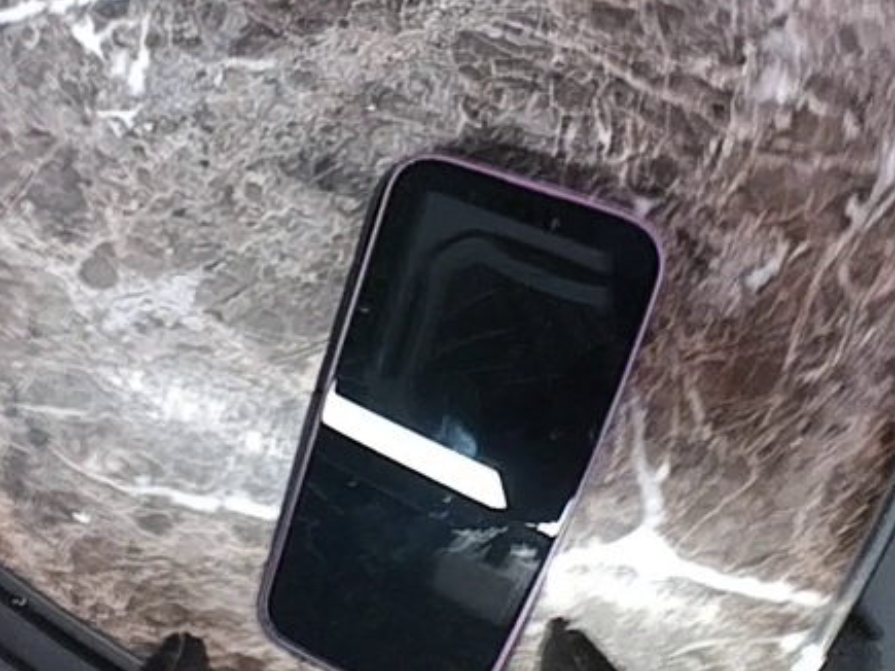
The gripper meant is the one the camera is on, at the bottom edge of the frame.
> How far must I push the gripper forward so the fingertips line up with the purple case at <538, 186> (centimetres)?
9.6 centimetres more.
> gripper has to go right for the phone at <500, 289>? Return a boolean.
true
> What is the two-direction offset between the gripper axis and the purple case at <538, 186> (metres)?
Move 0.038 metres to the right and 0.044 metres up.
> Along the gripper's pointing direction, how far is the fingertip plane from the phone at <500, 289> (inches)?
Something like 3.6 inches.
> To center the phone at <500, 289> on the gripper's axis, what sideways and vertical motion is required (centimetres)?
The alignment correction needed for the phone at <500, 289> in gripper coordinates is 3.0 centimetres to the right and 2.0 centimetres up.
